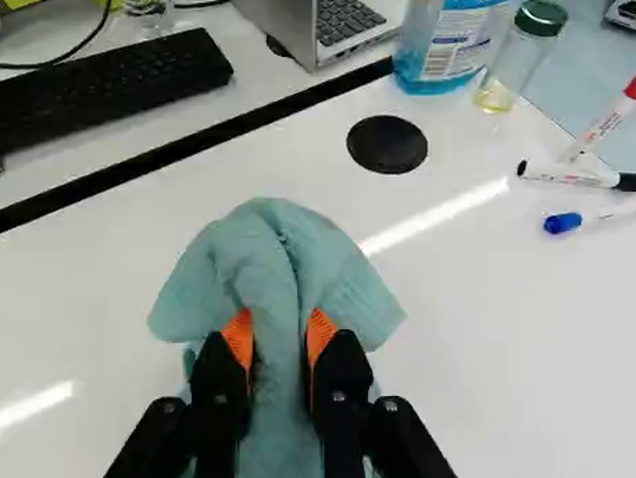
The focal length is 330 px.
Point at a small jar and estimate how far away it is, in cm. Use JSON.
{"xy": [521, 54], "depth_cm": 33.0}
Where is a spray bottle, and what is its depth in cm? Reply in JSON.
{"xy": [461, 15], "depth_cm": 32.6}
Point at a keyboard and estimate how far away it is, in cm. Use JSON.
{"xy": [57, 106], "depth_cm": 37.6}
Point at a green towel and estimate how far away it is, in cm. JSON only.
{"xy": [285, 259], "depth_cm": 14.1}
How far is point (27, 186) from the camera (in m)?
0.36
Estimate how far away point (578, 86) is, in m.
1.51
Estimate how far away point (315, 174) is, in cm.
36.1
